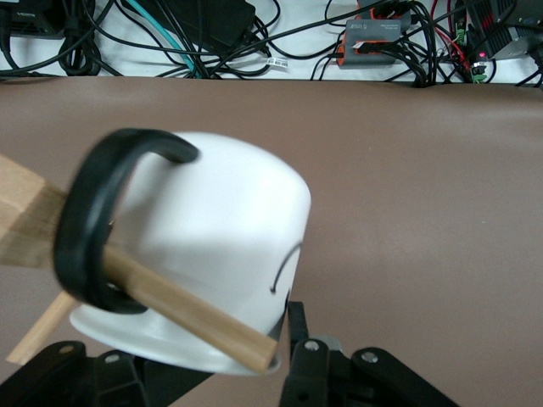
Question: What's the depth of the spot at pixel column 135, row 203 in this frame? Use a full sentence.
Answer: From the viewpoint of this photo, the spot at pixel column 135, row 203 is 122 millimetres away.

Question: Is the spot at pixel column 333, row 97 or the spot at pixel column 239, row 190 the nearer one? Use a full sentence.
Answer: Between the spot at pixel column 239, row 190 and the spot at pixel column 333, row 97, the nearer to the camera turns out to be the spot at pixel column 239, row 190.

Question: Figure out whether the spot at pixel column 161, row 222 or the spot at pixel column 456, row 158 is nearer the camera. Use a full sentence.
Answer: Between the spot at pixel column 161, row 222 and the spot at pixel column 456, row 158, the nearer to the camera turns out to be the spot at pixel column 161, row 222.

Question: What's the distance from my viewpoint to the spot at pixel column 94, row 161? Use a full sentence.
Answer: The image puts the spot at pixel column 94, row 161 at a depth of 86 millimetres.

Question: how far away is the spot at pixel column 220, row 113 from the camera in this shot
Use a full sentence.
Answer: From the lens, the spot at pixel column 220, row 113 is about 470 millimetres away.

